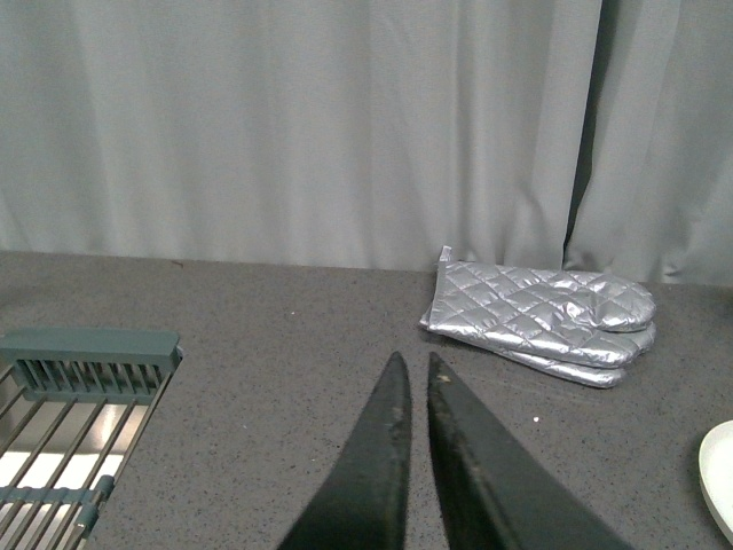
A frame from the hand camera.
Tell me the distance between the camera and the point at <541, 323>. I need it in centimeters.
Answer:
Maybe 50.9cm.
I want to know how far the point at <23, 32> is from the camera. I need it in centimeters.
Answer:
Depth: 52.0cm.
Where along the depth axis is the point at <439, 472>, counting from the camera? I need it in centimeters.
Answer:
Maybe 8.9cm.
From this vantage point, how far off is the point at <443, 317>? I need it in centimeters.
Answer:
I'd estimate 51.1cm.
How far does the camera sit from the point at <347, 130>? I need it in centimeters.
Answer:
It's about 55.6cm away.
